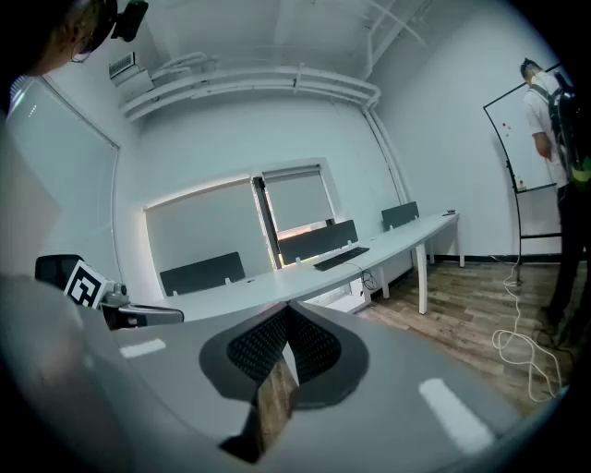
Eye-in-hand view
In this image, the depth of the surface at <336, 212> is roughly 154 cm.
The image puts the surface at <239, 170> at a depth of 122 cm.
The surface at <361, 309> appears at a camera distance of 136 cm.
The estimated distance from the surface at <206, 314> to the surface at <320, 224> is 139 cm.
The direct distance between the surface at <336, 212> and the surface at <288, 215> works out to 55 cm.
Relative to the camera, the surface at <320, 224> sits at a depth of 162 cm.
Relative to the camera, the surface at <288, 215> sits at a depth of 147 cm.
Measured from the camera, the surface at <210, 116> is 118 cm away.
